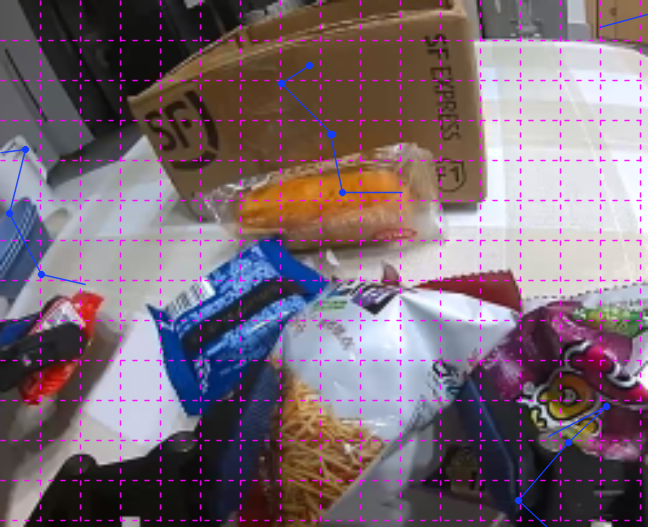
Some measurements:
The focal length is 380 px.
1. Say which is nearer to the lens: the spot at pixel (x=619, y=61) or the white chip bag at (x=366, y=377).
The white chip bag at (x=366, y=377).
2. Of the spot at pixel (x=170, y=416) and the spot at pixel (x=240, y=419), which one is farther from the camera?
The spot at pixel (x=170, y=416).
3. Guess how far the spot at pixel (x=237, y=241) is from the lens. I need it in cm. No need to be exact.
Roughly 26 centimetres.
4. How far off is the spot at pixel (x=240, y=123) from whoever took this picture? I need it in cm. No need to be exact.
Roughly 19 centimetres.
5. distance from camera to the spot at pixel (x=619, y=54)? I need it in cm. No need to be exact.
Roughly 29 centimetres.
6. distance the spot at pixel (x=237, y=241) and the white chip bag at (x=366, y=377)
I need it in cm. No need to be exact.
Roughly 18 centimetres.
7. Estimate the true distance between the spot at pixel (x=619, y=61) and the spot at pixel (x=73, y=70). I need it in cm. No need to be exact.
Roughly 317 centimetres.
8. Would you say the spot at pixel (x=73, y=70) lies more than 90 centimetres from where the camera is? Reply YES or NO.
YES.
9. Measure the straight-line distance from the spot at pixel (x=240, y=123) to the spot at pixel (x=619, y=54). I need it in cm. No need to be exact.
Roughly 43 centimetres.
